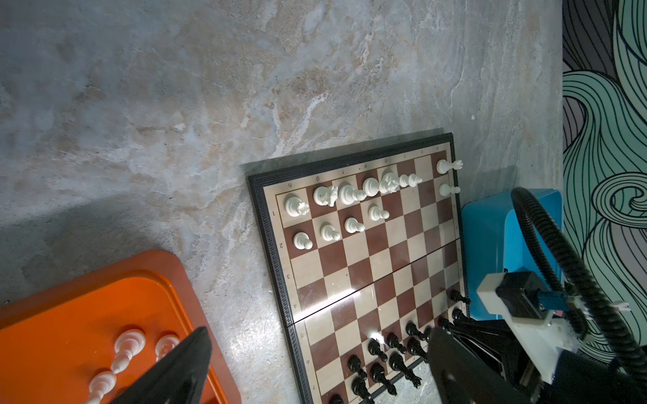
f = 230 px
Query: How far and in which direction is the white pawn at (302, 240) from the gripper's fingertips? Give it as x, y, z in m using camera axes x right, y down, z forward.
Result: (-0.016, -0.021, 0.127)
